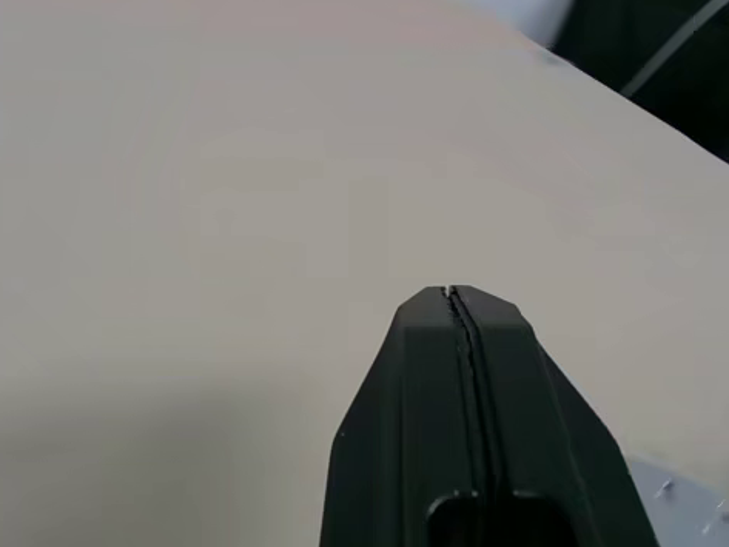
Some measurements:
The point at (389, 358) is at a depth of three inches.
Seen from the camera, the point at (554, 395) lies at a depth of three inches.
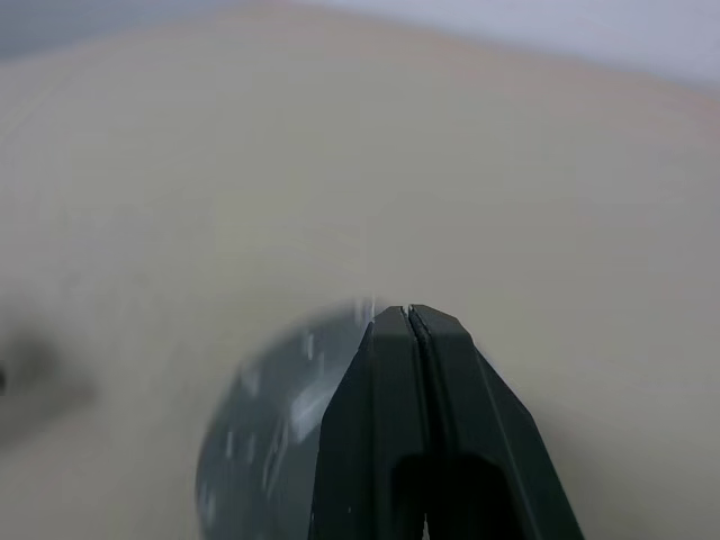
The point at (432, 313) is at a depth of four inches.
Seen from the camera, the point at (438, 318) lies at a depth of three inches.
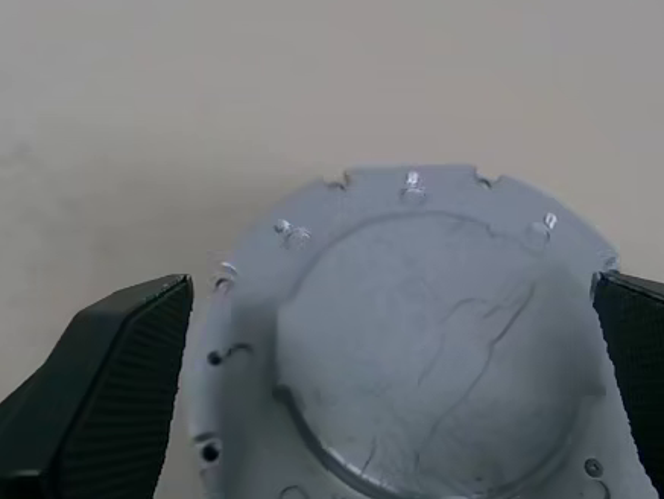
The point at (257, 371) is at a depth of four inches.
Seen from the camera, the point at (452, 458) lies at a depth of four inches.
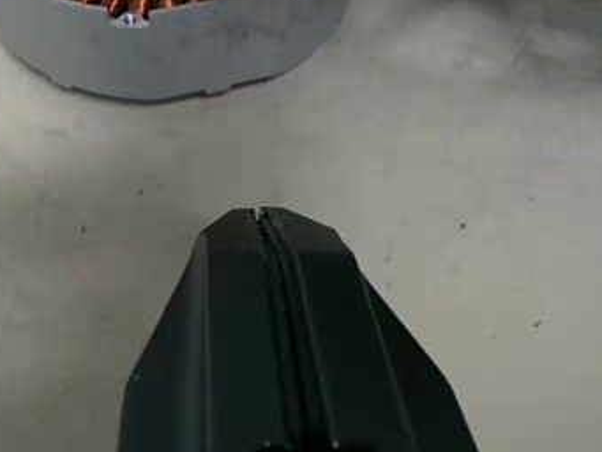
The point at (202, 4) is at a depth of five inches.
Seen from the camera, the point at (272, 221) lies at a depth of four inches.
